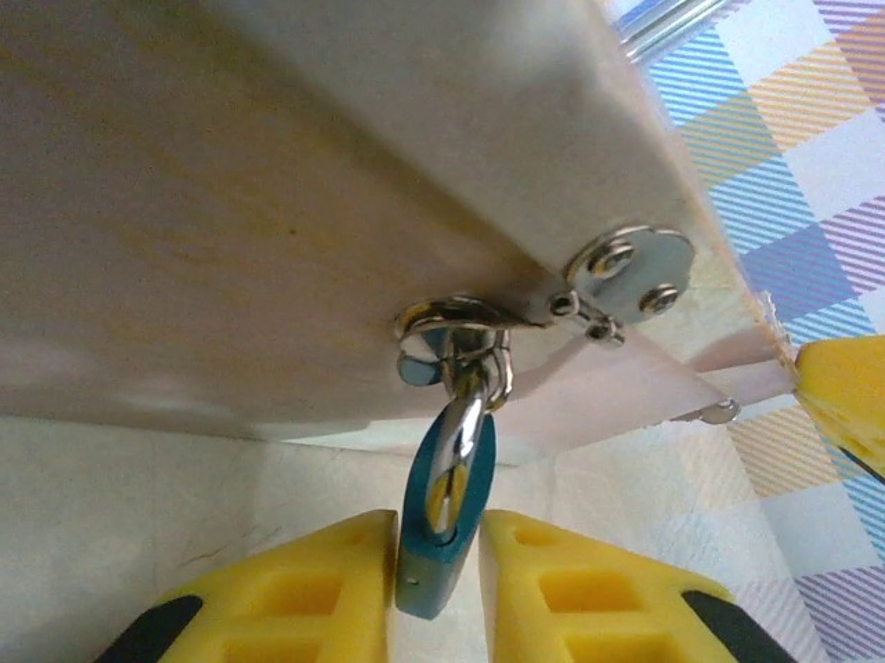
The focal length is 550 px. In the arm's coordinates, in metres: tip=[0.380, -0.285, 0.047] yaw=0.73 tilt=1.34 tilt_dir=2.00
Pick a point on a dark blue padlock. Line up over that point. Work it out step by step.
Dark blue padlock: pixel (440, 553)
Where the gripper would land: (329, 572)
Gap right in the picture ≈ -0.014 m, after correcting for the viewing angle (in raw pixels, the point is right of the landing spot)
Gap up in the picture ≈ -0.009 m, after correcting for the viewing angle (in raw pixels, the point is above the landing spot)
Picture right, in the arm's axes = (cos(yaw), sin(yaw)) = (cos(0.73), sin(0.73)) = (0.745, 0.667)
Picture up, in the arm's axes = (-sin(yaw), cos(yaw)) = (-0.667, 0.745)
Move = gap right × picture right + gap up × picture up = -0.014 × (0.745, 0.667) + (-0.009) × (-0.667, 0.745) = (-0.004, -0.016) m
Goal = tip + move = (0.380, -0.285) + (-0.004, -0.016) = (0.376, -0.301) m
Distance to move = √((-0.004)² + (-0.016)²) = 0.016 m
Lined up to begin with (within 0.02 m)? 0.016 < 0.02, so yes
